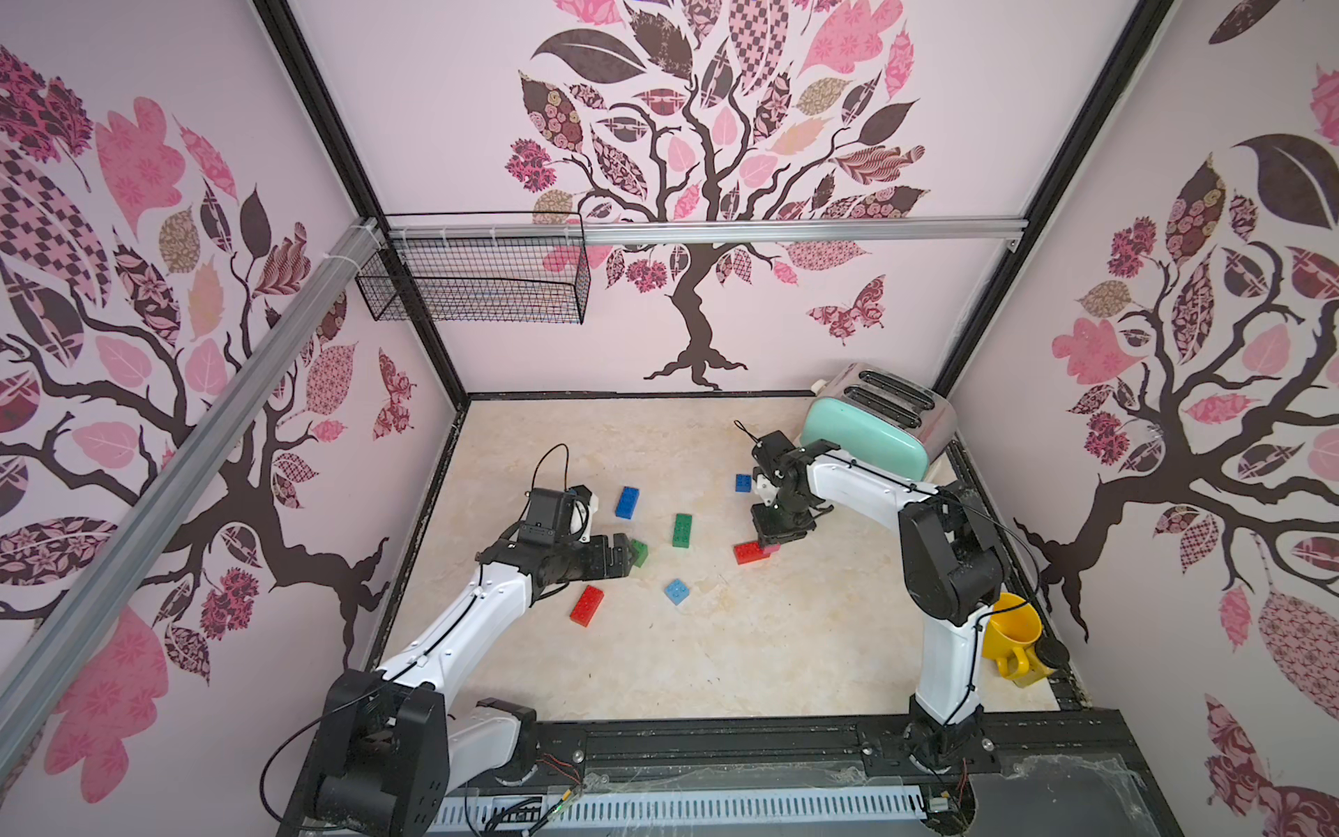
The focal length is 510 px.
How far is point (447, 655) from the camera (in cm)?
46.2
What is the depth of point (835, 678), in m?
0.828
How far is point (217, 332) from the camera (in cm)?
62.0
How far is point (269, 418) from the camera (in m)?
0.693
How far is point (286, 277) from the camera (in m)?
0.728
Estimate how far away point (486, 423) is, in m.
1.234
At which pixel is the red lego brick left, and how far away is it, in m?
(584, 611), 0.883 m
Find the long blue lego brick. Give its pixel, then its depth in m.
(627, 508), 1.014 m
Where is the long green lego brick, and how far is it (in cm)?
(681, 522), 100.0 cm
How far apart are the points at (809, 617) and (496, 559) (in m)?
0.557
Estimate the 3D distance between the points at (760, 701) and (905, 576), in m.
0.377
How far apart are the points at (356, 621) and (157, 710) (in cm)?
32.8
